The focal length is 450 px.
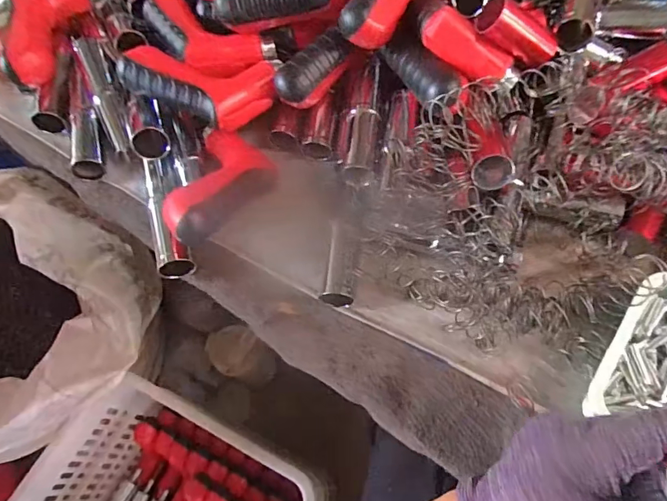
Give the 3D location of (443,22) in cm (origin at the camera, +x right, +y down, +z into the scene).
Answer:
(8.5, -17.4, 35.1)

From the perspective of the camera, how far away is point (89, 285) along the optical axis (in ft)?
1.929

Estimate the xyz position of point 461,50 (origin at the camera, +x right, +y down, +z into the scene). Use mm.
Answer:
(100, -154, 352)

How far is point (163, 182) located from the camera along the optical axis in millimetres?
410

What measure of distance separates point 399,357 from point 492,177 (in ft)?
0.497

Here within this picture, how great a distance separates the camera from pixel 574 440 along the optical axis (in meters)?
0.214

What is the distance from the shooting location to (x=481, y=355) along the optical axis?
1.093 feet

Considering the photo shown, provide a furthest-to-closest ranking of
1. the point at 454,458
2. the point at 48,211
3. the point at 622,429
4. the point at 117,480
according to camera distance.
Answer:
the point at 117,480
the point at 48,211
the point at 454,458
the point at 622,429

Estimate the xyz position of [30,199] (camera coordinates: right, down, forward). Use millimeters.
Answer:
(-355, -59, 561)

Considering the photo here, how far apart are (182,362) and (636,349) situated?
81.3 centimetres

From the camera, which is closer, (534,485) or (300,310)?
(534,485)

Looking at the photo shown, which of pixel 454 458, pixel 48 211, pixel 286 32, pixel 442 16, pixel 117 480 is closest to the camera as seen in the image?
pixel 454 458

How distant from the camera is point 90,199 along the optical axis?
0.452m

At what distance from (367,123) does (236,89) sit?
120 millimetres

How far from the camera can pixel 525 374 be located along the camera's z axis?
1.048 ft

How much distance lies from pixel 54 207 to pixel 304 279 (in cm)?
35.8

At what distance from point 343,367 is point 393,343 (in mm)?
42

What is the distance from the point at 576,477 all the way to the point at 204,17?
1.587ft

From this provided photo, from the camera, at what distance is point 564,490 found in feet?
0.667

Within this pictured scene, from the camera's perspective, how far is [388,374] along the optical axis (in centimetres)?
33.3

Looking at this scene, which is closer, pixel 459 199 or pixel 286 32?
pixel 459 199

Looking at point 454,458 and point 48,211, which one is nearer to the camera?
point 454,458

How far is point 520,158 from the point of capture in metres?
0.358
